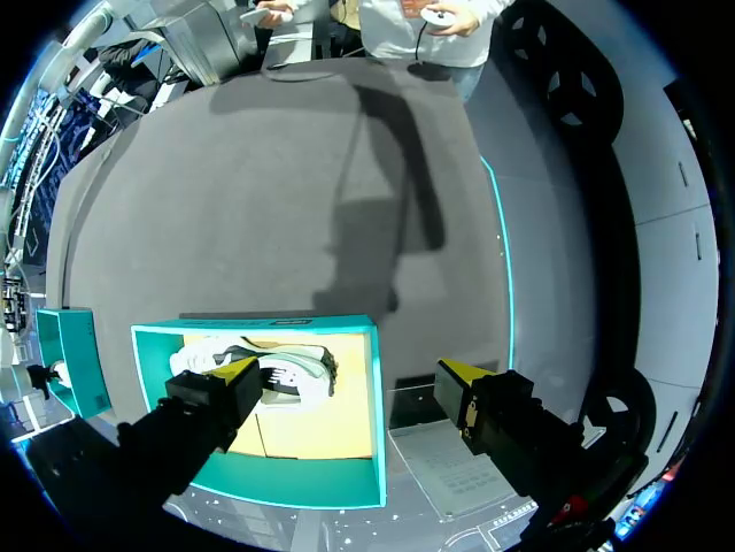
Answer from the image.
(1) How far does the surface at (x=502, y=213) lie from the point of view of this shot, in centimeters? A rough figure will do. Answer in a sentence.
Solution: I'd estimate 127 centimetres.
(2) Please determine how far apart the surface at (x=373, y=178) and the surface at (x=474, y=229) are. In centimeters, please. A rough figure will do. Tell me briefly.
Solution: ~21 centimetres
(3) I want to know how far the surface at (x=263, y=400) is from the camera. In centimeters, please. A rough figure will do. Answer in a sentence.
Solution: The depth is 30 centimetres.
